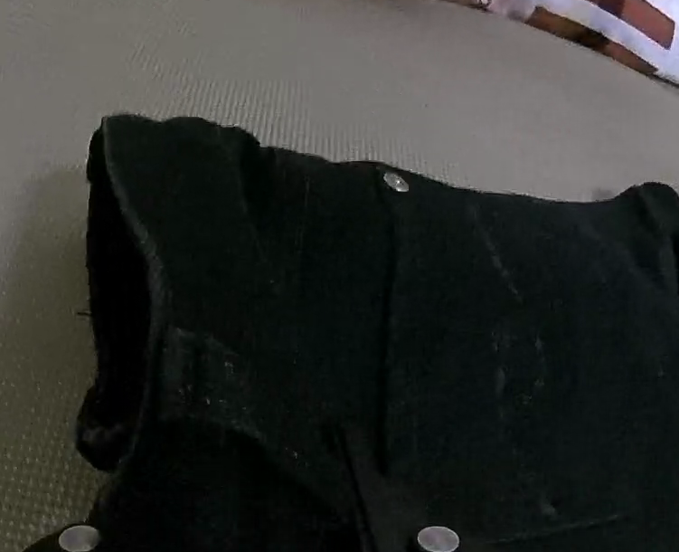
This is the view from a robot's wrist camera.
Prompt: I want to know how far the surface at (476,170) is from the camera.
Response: Roughly 29.5 cm.

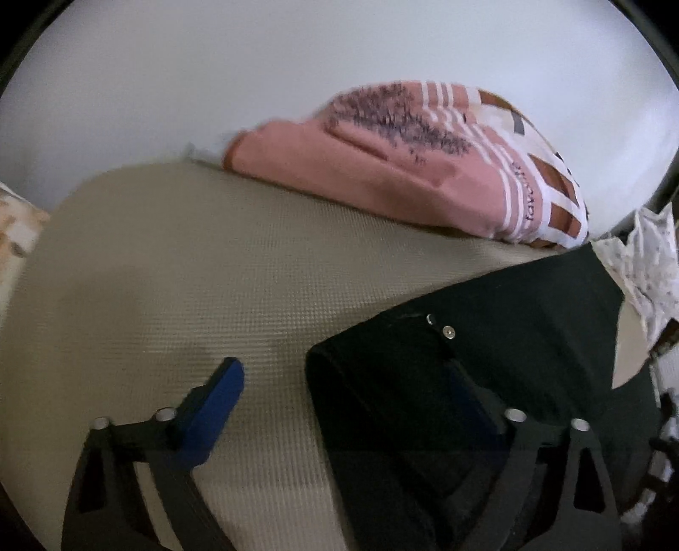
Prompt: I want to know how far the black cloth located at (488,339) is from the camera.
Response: Roughly 17.2 cm.

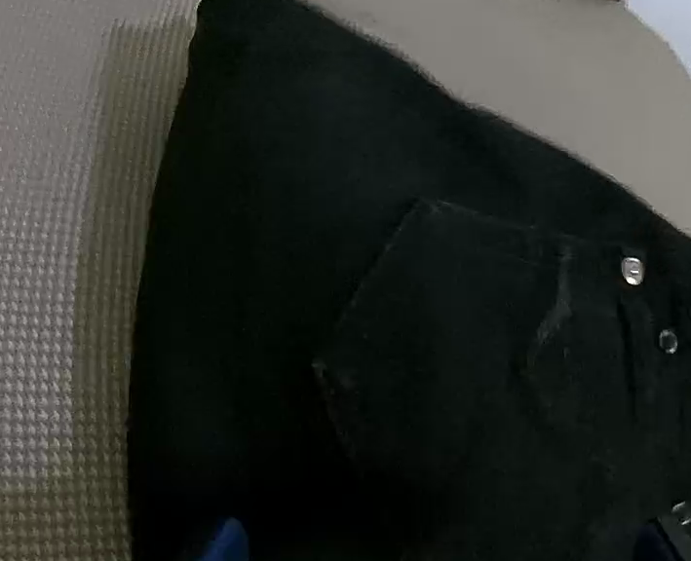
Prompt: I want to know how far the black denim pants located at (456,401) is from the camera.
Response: Roughly 15.1 cm.

